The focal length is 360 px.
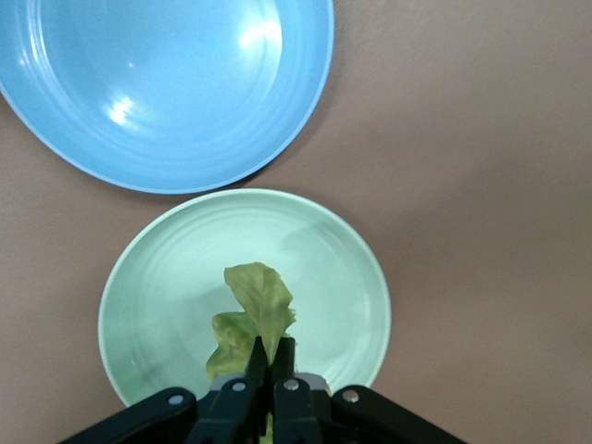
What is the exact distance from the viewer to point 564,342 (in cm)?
30.5

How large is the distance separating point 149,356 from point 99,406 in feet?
0.230

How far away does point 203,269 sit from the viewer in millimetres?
251

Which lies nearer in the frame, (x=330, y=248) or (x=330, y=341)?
(x=330, y=248)

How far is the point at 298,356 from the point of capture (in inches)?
10.62

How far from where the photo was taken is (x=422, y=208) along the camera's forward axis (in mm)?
275

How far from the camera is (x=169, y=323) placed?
0.254m

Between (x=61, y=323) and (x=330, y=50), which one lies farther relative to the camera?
(x=61, y=323)

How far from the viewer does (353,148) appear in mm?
260

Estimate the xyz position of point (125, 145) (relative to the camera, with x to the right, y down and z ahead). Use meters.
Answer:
(-0.106, -0.048, 0.222)

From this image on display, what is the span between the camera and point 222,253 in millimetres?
250

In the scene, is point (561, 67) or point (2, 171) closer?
point (2, 171)

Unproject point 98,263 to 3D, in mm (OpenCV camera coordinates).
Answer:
(-137, 29, 248)

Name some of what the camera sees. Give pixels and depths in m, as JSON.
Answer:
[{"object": "wrinkly green lettuce", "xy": [260, 301], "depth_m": 0.163}, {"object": "mint green plate", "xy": [157, 307], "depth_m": 0.249}, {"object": "blue plate", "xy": [165, 84], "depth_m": 0.224}]

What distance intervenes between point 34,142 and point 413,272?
282mm

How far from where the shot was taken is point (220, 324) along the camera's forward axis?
0.168 metres

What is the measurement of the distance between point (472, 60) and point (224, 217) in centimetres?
20.9

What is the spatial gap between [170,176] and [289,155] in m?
0.080
